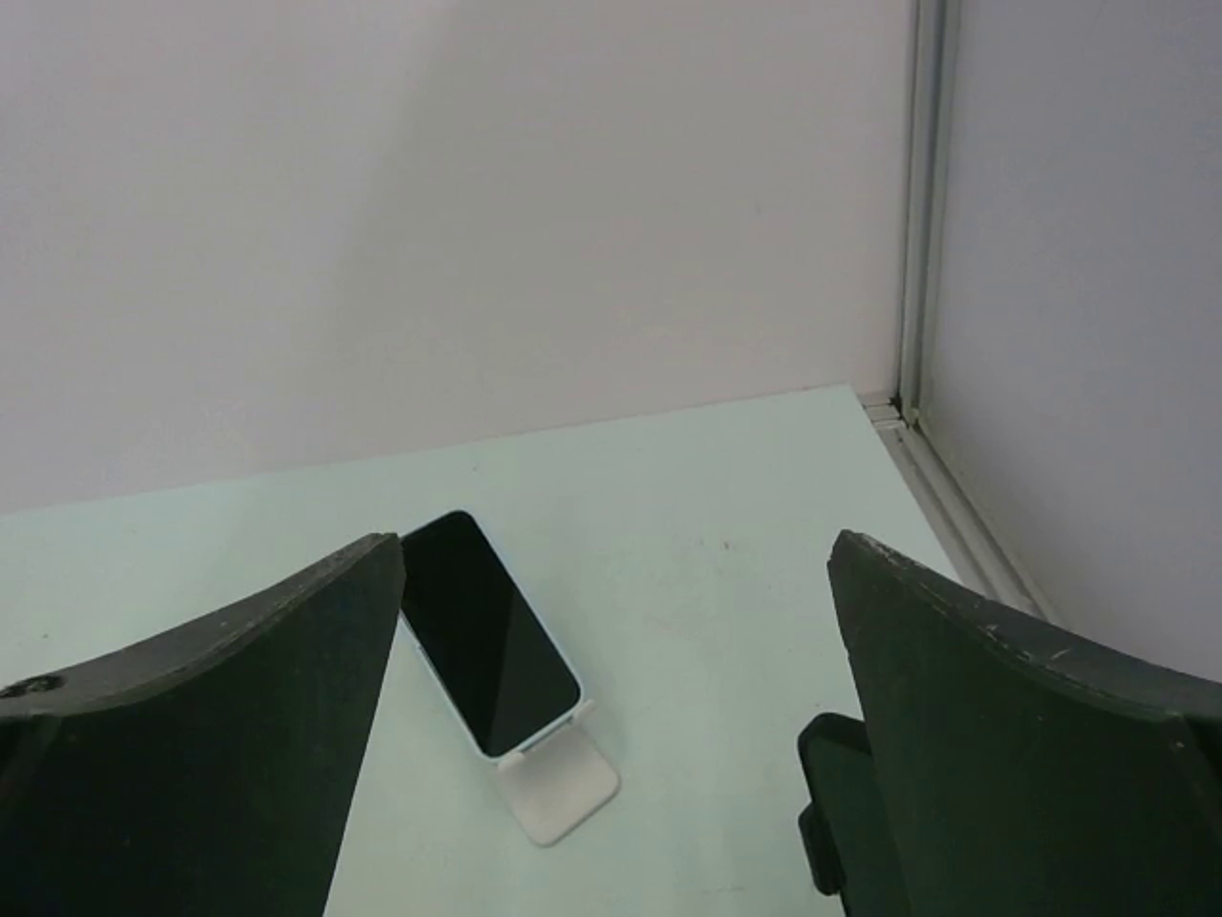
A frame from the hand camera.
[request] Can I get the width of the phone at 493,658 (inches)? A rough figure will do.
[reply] To fit around the phone at 493,658, the fingers should spread 3 inches.
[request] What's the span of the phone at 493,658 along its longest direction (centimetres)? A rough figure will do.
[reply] The true length of the phone at 493,658, not its pixel size, is 14 centimetres.
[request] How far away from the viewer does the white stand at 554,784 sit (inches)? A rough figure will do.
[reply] In this image, the depth of the white stand at 554,784 is roughly 19 inches.
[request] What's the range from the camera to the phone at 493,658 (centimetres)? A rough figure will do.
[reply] From the viewpoint of this photo, the phone at 493,658 is 45 centimetres away.
